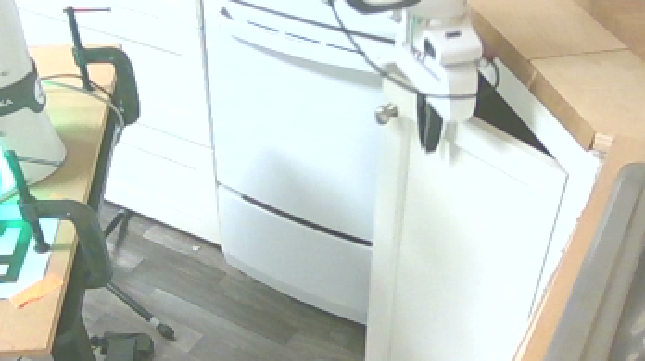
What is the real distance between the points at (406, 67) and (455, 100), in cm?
14.9
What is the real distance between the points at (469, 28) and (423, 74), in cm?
9.6
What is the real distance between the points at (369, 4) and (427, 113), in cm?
21.2
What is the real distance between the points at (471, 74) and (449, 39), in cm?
5.3
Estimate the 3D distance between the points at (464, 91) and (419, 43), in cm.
8.7
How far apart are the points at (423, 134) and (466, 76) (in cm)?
15.9
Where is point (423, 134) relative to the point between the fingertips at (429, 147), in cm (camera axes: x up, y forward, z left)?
1.8, -2.0, 1.0
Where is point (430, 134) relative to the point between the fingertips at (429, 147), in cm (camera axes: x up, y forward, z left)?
1.8, -2.7, 0.0
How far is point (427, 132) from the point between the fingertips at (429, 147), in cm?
3.8
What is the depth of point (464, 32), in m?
0.939
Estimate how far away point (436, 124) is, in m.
1.055
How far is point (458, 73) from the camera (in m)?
0.927
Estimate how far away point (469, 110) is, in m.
0.953
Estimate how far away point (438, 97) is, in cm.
97.3
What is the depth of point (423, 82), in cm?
101.3
